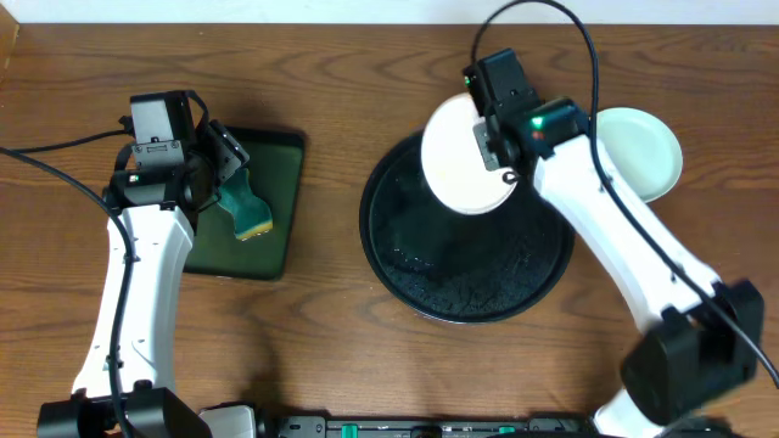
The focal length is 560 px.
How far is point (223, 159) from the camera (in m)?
0.704
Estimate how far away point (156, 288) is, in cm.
46.5
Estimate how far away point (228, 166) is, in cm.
70.7
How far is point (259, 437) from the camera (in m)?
0.695
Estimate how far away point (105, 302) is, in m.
0.456
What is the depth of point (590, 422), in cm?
69.4
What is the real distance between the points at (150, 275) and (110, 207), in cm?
9.3
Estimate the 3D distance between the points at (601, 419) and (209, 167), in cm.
55.5
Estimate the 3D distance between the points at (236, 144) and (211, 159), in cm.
5.1
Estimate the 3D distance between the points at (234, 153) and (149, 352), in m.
0.331
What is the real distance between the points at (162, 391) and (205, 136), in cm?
37.7
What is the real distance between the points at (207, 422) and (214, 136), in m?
0.339
